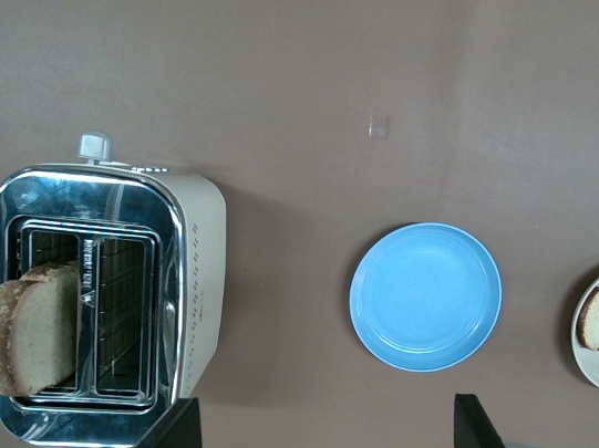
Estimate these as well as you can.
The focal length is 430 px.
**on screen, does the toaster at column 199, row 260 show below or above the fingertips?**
In the photo, the toaster at column 199, row 260 is above the fingertips.

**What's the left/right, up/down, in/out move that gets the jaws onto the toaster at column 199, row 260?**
The toaster at column 199, row 260 is 138 mm to the left, 26 mm up and 239 mm forward.

